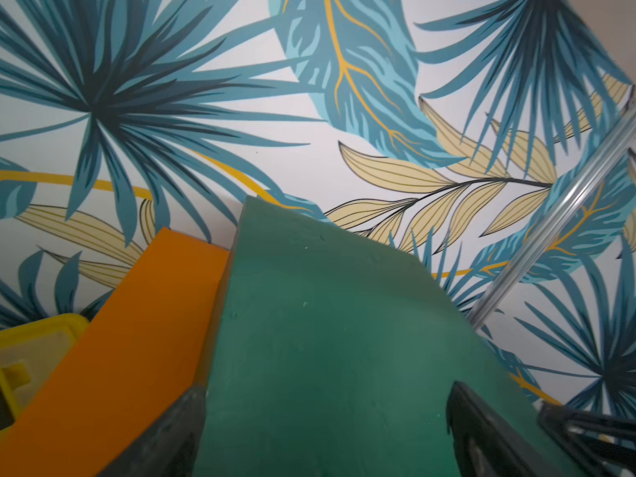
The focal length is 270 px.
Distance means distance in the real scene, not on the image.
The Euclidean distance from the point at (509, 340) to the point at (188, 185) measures 796 mm.
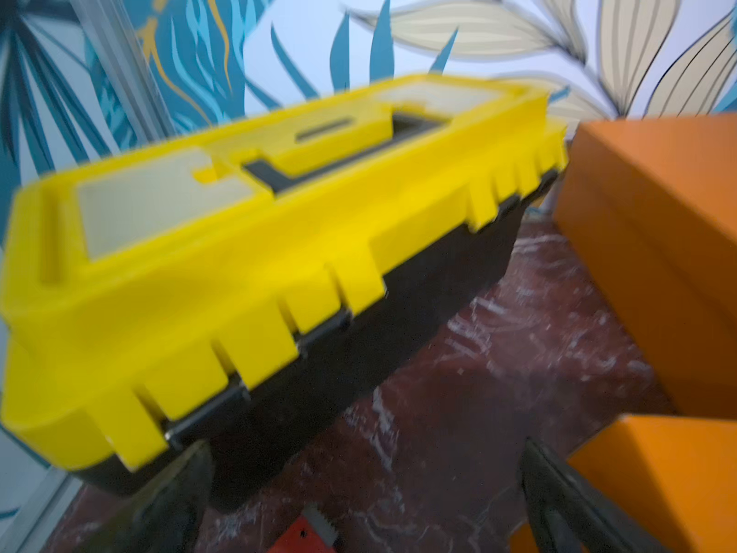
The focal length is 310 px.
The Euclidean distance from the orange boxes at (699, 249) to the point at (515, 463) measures 189 mm.
